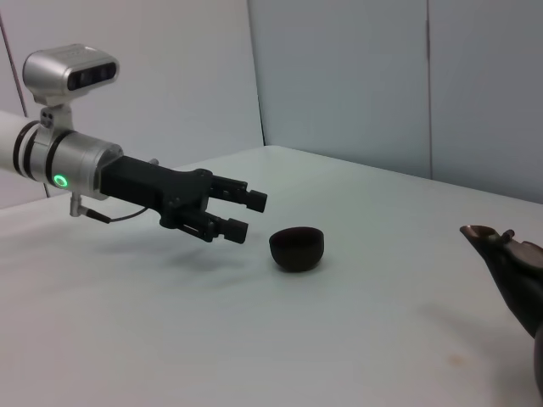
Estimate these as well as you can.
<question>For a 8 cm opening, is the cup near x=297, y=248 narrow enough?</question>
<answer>yes</answer>
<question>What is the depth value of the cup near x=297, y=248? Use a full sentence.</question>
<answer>The depth of the cup near x=297, y=248 is 18.1 in.</answer>
